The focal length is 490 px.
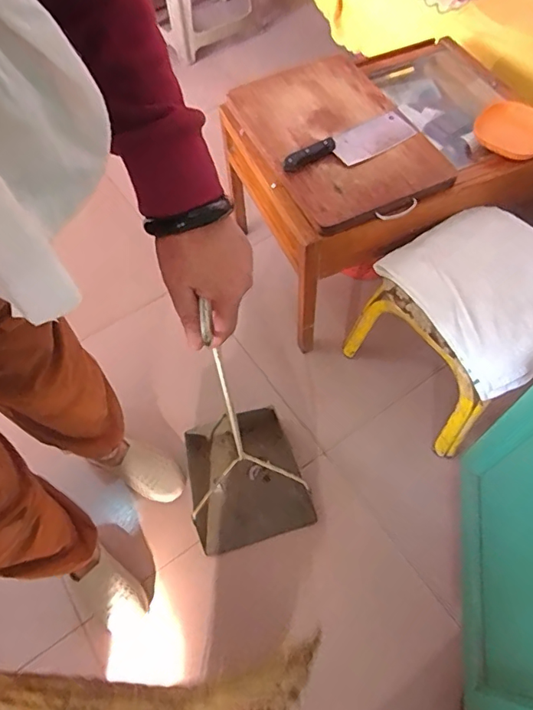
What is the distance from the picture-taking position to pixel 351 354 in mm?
1163

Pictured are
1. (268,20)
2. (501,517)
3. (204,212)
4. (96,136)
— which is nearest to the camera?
(96,136)

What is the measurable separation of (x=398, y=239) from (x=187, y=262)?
678 millimetres

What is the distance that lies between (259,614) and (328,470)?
0.32 m

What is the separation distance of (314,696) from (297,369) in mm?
657

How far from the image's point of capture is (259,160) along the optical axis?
37.66 inches

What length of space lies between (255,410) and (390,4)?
1183 mm

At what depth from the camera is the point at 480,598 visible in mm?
827

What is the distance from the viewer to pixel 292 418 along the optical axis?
3.709ft

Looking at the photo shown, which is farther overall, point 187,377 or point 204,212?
point 187,377

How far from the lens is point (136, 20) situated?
1.070ft

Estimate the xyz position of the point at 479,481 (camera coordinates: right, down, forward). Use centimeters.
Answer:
(39.3, 23.4, 90.7)

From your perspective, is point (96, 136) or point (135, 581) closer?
point (96, 136)

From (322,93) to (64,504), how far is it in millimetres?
955

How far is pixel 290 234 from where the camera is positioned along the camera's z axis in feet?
3.17

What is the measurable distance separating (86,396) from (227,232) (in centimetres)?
47.2

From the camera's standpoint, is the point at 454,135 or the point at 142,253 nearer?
the point at 454,135

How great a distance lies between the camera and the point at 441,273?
89.7 cm

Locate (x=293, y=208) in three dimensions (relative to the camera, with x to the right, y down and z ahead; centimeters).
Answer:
(5.1, -27.3, 91.6)

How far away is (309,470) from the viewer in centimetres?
108.1

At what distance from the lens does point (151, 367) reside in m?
1.20

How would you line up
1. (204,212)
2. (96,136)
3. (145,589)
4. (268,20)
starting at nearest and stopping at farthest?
1. (96,136)
2. (204,212)
3. (145,589)
4. (268,20)

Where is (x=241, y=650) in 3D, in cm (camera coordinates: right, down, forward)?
(-4.7, 55.4, 92.0)
